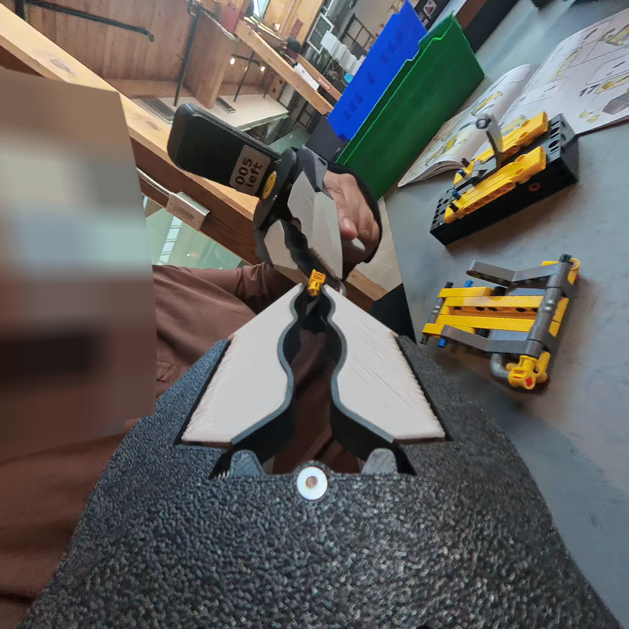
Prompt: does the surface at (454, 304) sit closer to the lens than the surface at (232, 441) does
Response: nope

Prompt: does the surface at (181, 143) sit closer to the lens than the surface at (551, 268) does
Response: nope

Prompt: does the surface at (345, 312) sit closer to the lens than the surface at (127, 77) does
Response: yep

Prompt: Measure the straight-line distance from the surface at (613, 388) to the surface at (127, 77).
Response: 538.4 cm

